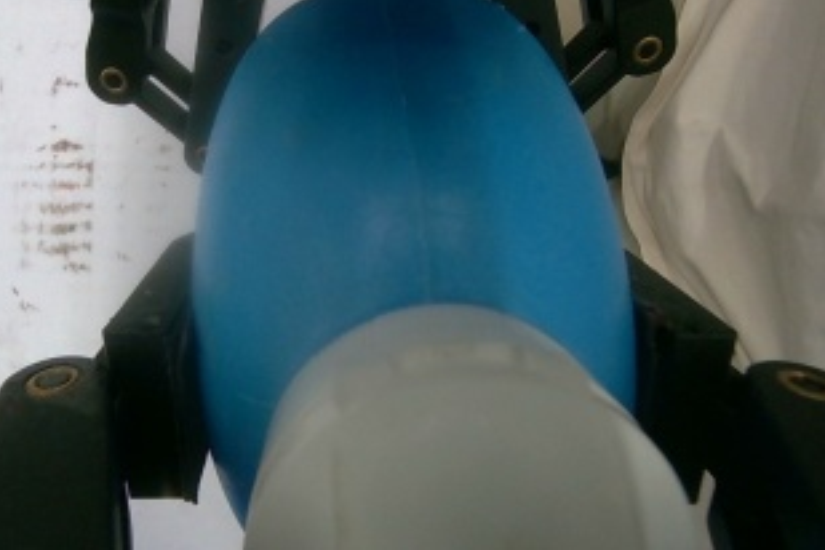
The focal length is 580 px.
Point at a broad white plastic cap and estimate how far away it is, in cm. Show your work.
Pixel: (452, 444)
Endpoints: (273, 427), (636, 427)
Size in the image = 636 - 273 = 363 px
Actual size ~ 3.5 cm
Depth = focal length * actual size / size in the image = 580 * 3.5 / 363 = 5.6 cm
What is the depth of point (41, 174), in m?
0.31
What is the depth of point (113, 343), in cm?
7.4
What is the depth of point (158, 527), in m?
0.33
